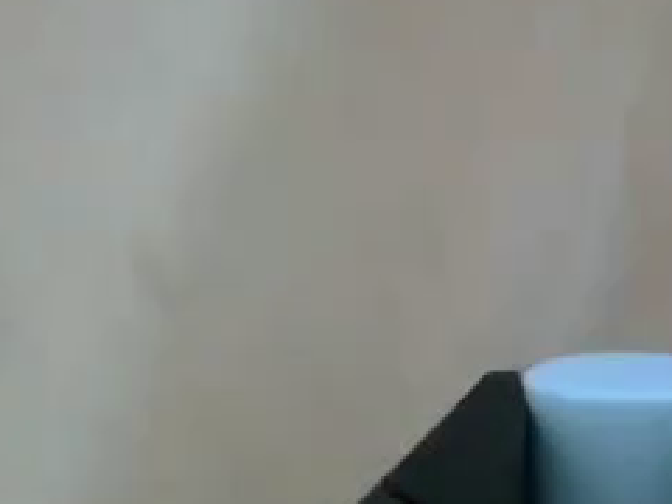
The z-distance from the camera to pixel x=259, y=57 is 16.4 cm.
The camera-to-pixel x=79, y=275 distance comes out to 16.7 cm.
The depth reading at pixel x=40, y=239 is 16.9 cm.
